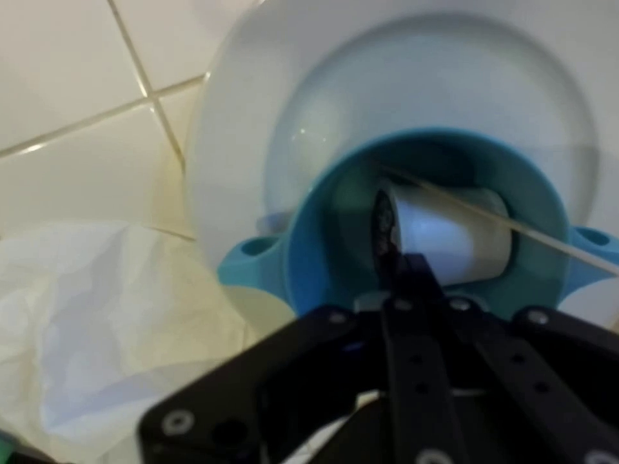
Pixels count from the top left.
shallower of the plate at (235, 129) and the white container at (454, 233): The white container.
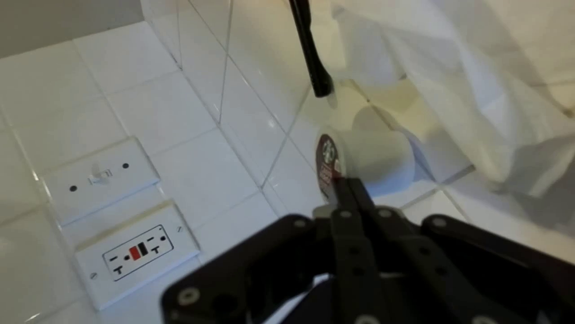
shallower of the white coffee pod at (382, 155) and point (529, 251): Point (529, 251).
